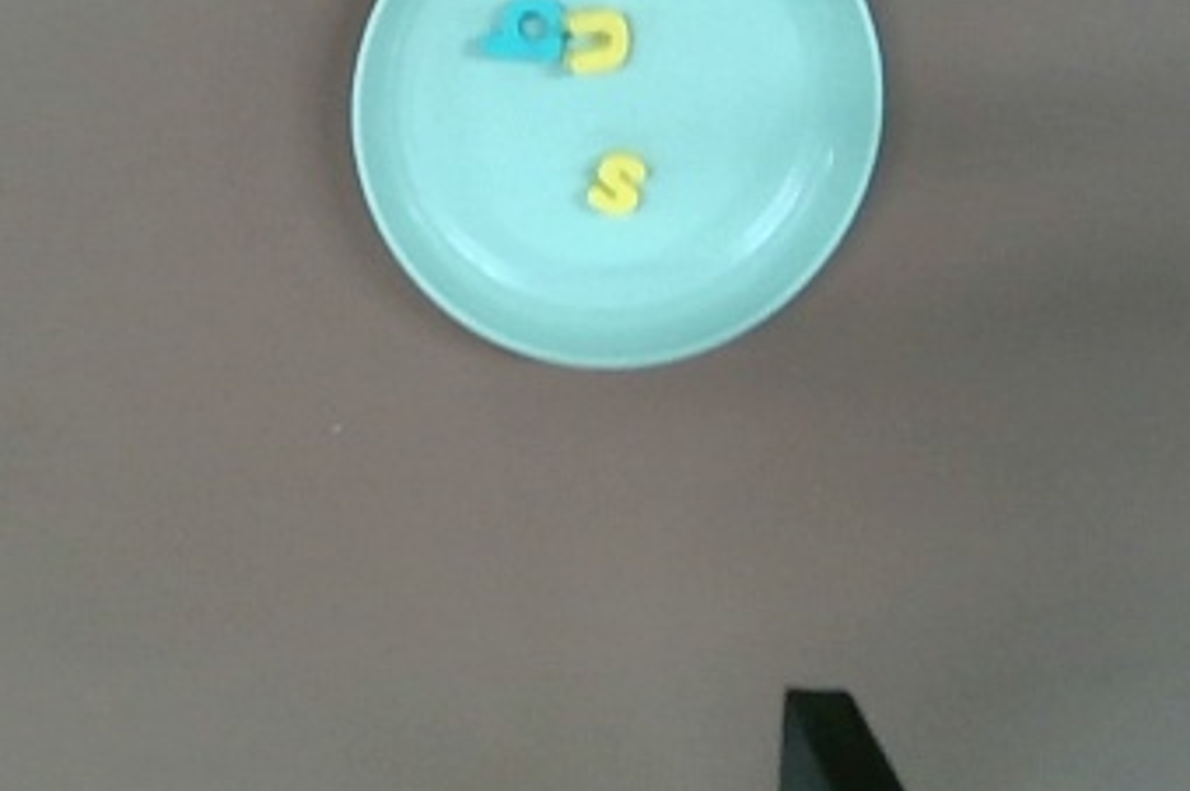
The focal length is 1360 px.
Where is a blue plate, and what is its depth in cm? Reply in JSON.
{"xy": [743, 96], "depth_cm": 52.3}
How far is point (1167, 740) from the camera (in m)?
0.62
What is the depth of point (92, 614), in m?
0.59
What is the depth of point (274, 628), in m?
0.59
